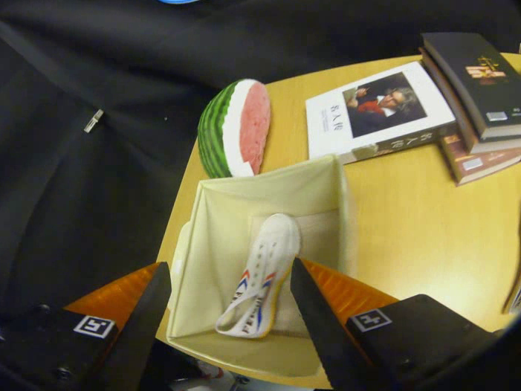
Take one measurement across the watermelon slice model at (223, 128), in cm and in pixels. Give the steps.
True size ~ 14.8 cm
Edges: (198, 128), (268, 128)
Apparent size = 268 - 198 = 70 px
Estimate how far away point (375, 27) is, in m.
0.47
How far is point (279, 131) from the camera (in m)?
0.56
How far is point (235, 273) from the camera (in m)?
0.39
